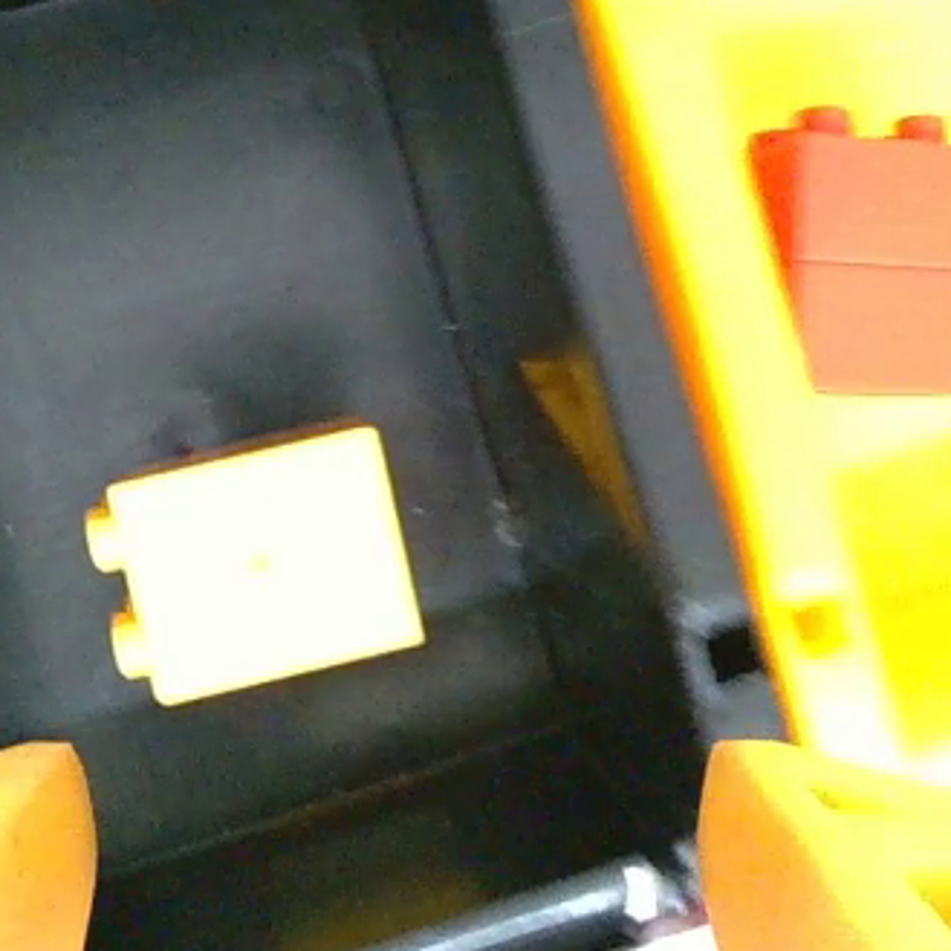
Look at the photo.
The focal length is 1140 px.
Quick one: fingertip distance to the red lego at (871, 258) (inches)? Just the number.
4.6

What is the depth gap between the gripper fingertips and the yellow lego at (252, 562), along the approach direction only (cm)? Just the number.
6.2

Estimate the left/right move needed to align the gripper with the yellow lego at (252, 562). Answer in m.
0.019 to the left

